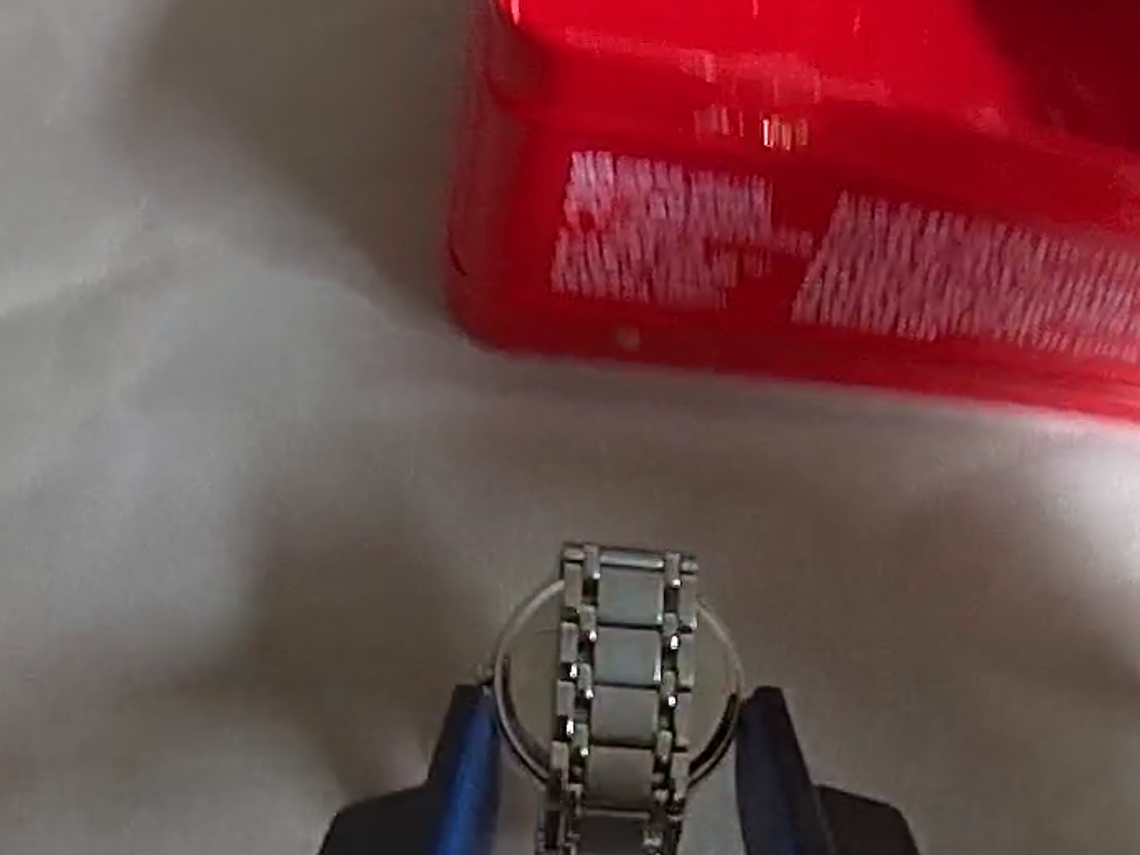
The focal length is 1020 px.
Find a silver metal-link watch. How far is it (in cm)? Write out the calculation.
Pixel: (616, 780)
Endpoints: (542, 791), (683, 804)
Size in the image = sqrt((683 - 542)^2 + (804 - 791)^2) = 142 px
Physical size: about 1.6 cm
Depth = focal length * physical size / size in the image = 1020 * 1.6 / 142 = 11.5 cm
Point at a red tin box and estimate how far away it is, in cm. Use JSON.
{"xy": [781, 170], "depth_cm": 15.3}
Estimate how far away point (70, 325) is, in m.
0.170
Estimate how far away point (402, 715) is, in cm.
14.5
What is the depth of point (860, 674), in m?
0.164
